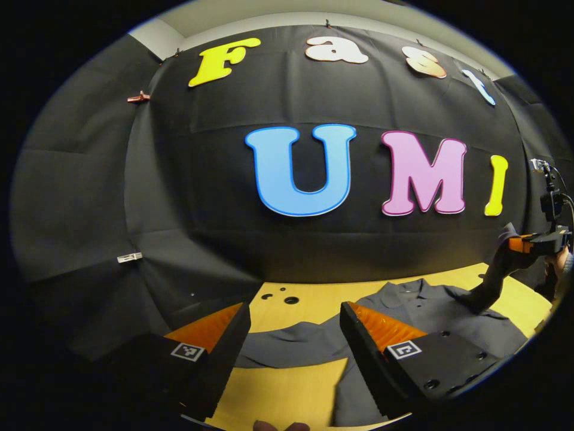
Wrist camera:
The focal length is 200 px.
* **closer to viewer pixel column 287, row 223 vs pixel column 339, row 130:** pixel column 339, row 130
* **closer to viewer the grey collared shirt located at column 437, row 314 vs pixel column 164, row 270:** grey collared shirt located at column 437, row 314
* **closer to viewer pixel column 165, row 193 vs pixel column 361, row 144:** pixel column 361, row 144
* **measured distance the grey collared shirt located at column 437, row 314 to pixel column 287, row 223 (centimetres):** 59.3
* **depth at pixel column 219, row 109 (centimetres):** 53.7
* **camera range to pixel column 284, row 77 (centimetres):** 49.3
